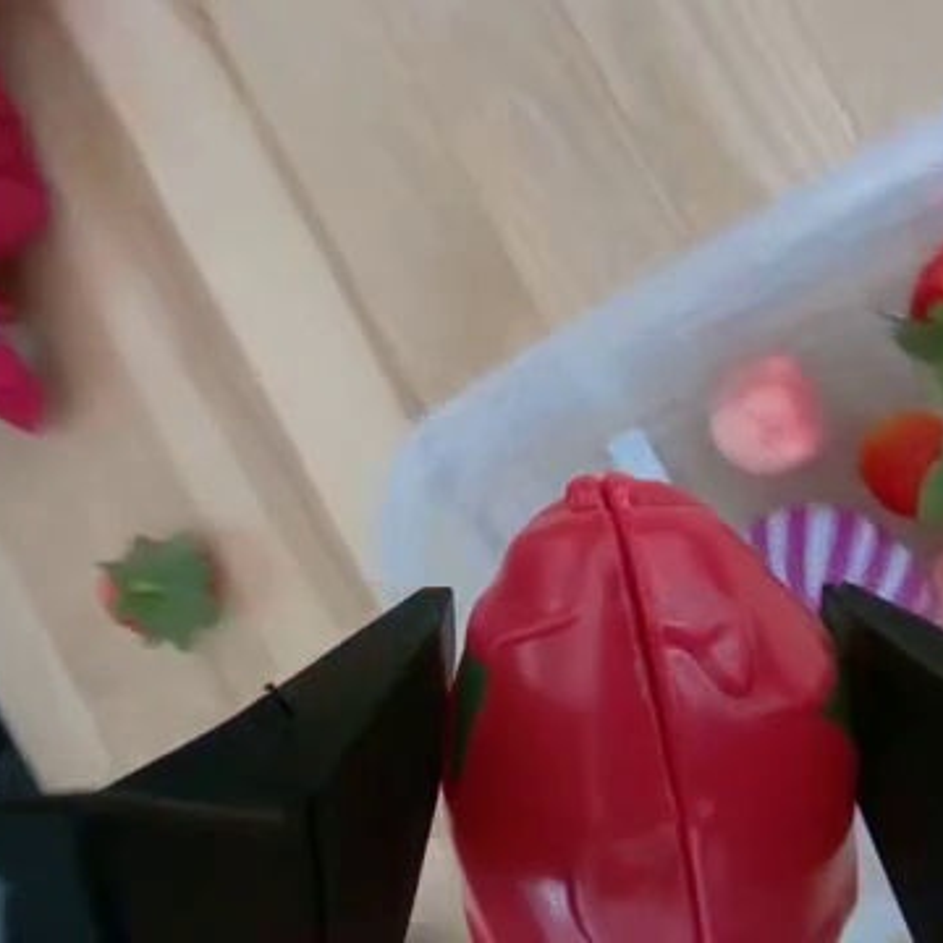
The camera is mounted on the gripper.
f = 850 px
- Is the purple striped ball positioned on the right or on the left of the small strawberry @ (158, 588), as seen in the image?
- right
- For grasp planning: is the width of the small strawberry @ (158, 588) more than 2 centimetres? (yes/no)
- yes
